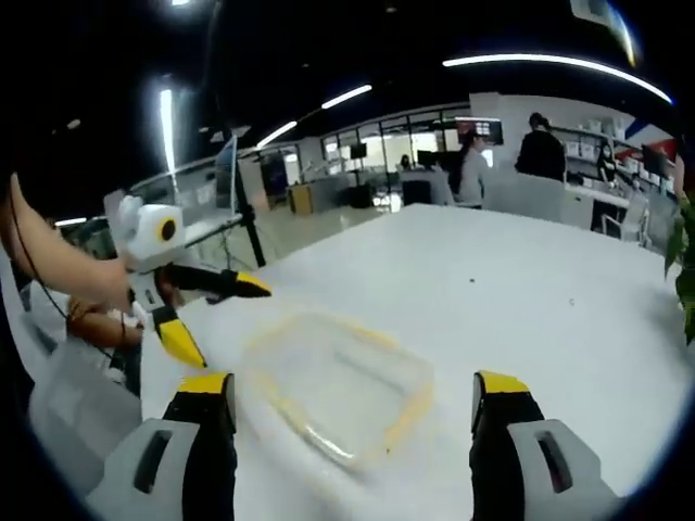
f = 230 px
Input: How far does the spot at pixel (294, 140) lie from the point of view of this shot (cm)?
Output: 523.7 centimeters
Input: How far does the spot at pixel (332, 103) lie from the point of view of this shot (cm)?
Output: 423.5 centimeters
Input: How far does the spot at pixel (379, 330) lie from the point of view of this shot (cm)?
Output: 32.6 centimeters
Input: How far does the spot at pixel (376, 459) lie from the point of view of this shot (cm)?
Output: 15.6 centimeters
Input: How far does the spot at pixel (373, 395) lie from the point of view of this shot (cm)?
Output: 22.7 centimeters
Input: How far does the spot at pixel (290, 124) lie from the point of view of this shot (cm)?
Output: 495.5 centimeters
